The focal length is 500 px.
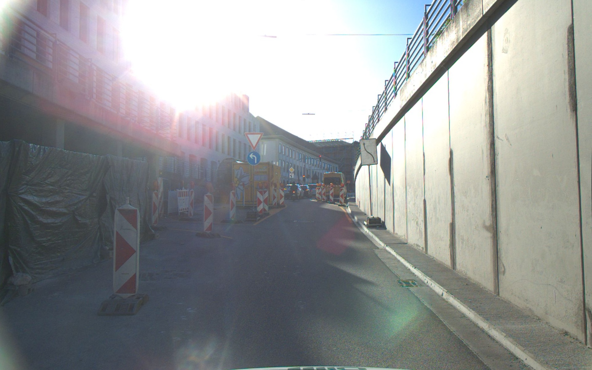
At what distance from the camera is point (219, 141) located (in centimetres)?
6675

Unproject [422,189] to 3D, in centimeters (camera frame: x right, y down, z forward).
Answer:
(266, 15, 1091)

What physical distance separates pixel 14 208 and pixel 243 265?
4083 millimetres

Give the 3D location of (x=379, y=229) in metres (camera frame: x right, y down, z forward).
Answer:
(2.48, 1.44, 15.71)

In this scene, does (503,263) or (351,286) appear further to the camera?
(351,286)

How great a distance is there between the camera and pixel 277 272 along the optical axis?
8.65m

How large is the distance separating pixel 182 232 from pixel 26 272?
8.37m

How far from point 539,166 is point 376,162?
12.3 m

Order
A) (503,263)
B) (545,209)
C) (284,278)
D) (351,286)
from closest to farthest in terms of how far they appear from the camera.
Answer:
1. (545,209)
2. (503,263)
3. (351,286)
4. (284,278)

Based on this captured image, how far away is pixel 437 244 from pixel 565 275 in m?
4.76

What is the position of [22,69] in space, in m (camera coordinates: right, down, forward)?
(-5.79, -2.24, 10.36)

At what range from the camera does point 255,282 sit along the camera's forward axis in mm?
7891

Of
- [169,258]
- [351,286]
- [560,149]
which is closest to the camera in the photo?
[560,149]

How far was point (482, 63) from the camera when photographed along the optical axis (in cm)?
713

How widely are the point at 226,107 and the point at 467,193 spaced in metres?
64.3

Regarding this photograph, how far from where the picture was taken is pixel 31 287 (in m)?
6.73

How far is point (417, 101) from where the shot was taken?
446 inches

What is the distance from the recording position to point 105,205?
10080mm

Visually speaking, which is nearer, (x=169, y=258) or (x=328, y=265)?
(x=328, y=265)

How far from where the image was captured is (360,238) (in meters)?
14.4

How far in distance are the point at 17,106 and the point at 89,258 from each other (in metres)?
4.29

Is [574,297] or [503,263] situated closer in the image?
[574,297]

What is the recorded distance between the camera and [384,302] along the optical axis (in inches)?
258
